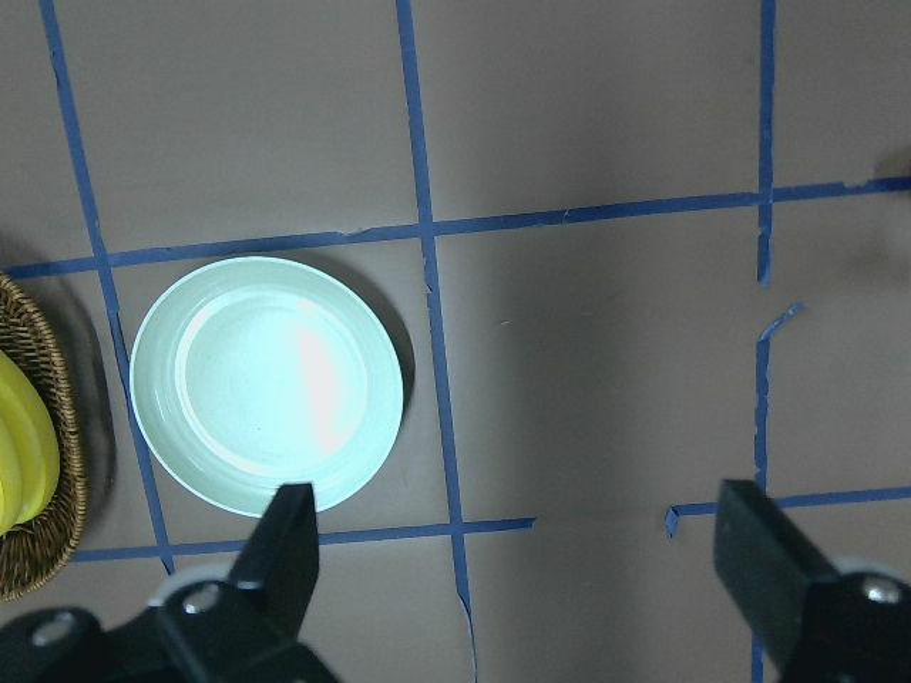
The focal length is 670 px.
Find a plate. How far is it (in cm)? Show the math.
Pixel: (266, 373)
Opposite edges: (131, 397), (400, 373)
Size in pixels = √((400 − 131)² + (397 − 373)²) = 270 px
Real size ≈ 19.7 cm
Depth = focal length × real size / size in pixels = 670 × 19.7 / 270 = 48.9 cm
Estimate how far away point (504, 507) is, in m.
0.524
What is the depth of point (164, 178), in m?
0.470
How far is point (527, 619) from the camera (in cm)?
54.7
